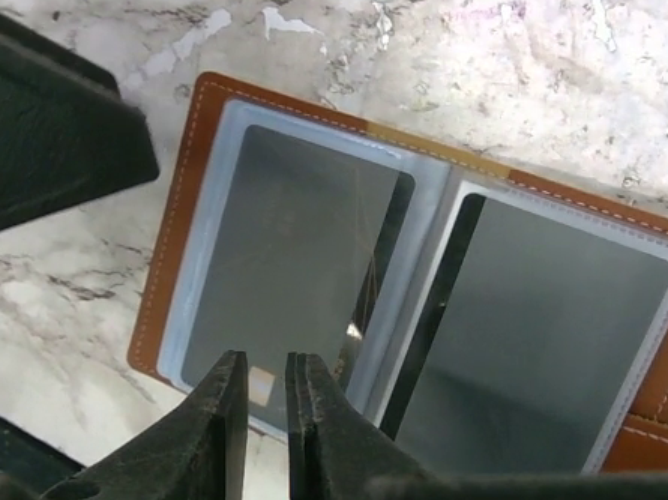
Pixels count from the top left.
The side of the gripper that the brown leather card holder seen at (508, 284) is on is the right.
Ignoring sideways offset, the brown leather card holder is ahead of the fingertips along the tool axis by 2.5 cm.
